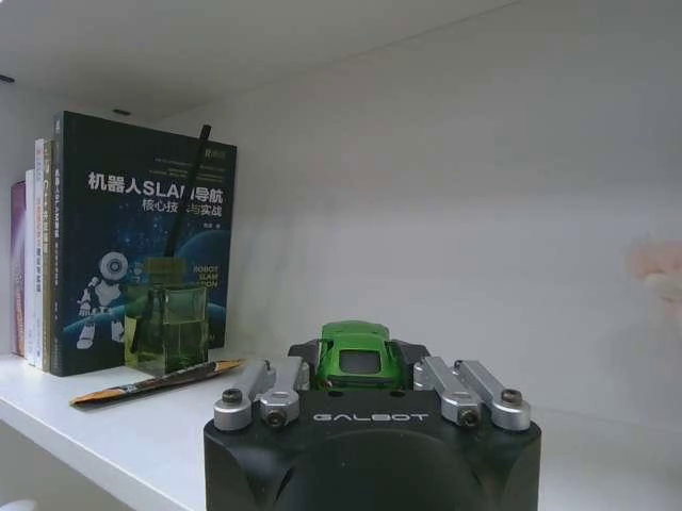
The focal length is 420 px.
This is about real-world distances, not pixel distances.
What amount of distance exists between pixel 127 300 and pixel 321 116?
0.939 feet

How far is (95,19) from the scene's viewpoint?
362 millimetres

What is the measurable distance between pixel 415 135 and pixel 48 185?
0.366 m

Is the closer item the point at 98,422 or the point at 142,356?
the point at 98,422

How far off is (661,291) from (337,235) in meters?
0.285

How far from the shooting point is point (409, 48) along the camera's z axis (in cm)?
38.5

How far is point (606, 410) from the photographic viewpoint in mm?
296

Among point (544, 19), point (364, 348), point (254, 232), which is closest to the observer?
point (364, 348)

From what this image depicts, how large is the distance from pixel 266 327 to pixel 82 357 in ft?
0.628

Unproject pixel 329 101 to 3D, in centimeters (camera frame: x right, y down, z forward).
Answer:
(-0.6, -16.6, 44.0)

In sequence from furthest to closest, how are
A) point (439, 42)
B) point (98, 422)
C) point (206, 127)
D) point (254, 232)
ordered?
point (254, 232) → point (206, 127) → point (439, 42) → point (98, 422)

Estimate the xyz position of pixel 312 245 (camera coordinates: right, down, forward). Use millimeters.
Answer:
(-25, -14, 455)

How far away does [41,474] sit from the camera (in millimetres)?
533

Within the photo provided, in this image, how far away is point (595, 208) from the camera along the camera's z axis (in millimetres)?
300

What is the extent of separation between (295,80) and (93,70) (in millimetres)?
228

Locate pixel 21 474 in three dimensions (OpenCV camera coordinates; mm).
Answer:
(-389, 268, 512)

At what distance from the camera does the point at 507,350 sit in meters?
0.336

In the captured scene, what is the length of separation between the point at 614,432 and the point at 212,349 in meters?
0.425

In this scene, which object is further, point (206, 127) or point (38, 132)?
point (38, 132)

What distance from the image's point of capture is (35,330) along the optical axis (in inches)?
17.17

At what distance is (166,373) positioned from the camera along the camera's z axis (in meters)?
0.394

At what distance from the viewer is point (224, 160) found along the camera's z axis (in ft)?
1.687

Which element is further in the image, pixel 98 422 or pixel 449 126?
pixel 449 126
